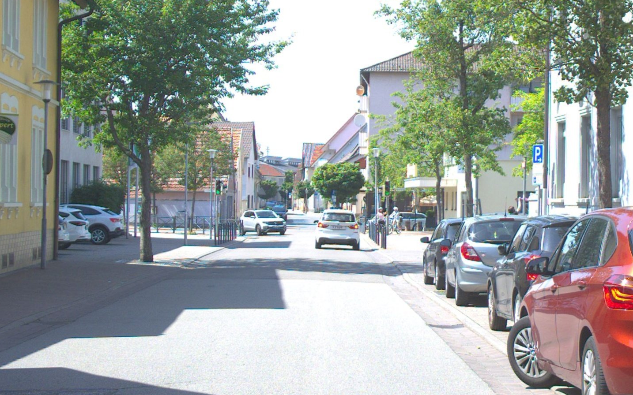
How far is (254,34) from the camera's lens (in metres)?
46.1

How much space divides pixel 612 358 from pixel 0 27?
2249 centimetres

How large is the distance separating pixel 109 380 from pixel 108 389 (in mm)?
661

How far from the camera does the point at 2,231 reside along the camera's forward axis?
1245 inches

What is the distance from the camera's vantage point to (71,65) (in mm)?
41256

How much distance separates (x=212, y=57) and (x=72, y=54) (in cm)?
511

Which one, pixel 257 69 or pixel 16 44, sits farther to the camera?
pixel 257 69

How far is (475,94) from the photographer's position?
1140 inches

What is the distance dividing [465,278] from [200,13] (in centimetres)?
1670

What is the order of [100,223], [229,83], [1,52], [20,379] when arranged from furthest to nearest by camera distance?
[100,223] > [229,83] > [1,52] > [20,379]

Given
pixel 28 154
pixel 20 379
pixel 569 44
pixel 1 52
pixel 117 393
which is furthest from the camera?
pixel 28 154

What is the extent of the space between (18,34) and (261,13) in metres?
9.42

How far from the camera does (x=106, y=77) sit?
4463 cm

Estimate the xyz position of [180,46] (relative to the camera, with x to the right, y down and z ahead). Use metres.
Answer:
(-3.63, -4.00, 40.65)

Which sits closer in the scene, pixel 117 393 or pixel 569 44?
pixel 117 393

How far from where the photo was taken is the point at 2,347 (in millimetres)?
15240

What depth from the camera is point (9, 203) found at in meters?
32.3

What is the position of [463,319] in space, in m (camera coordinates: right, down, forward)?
(2.09, 1.72, 21.37)

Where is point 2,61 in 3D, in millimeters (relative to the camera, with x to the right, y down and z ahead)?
(-6256, -2686, 30356)

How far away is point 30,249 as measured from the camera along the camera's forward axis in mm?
35203

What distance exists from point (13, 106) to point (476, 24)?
9.36m

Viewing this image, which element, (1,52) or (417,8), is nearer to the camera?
(417,8)

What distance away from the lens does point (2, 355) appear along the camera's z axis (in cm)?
1443
